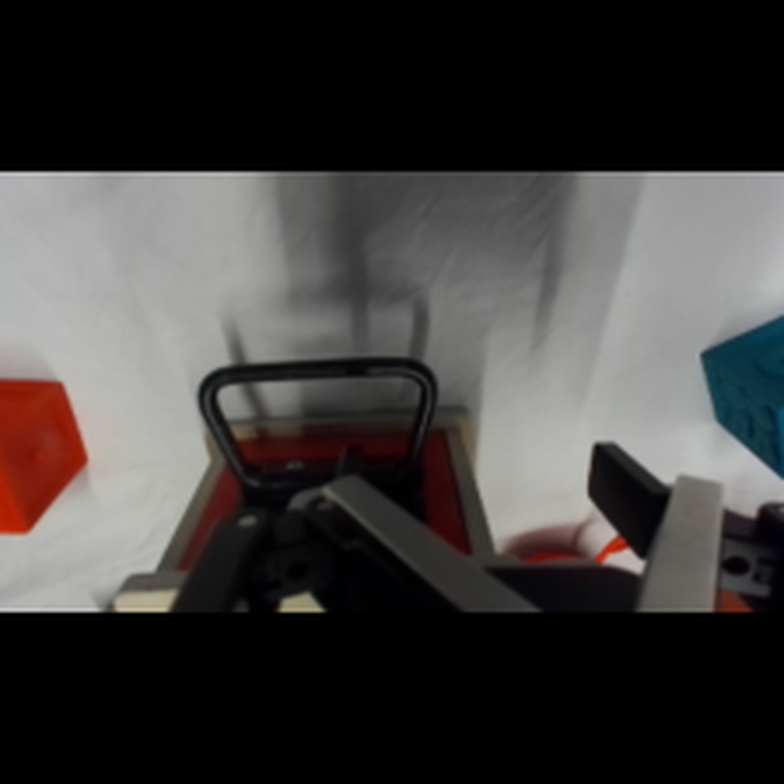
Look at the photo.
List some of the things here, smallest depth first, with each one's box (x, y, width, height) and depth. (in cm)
- black metal handle: [200, 357, 238, 133]; 18.1 cm
- red wooden box: [161, 416, 333, 158]; 19.5 cm
- teal cube: [704, 318, 80, 158]; 21.8 cm
- orange cube: [0, 382, 88, 154]; 22.1 cm
- red and white object: [504, 518, 140, 52]; 31.3 cm

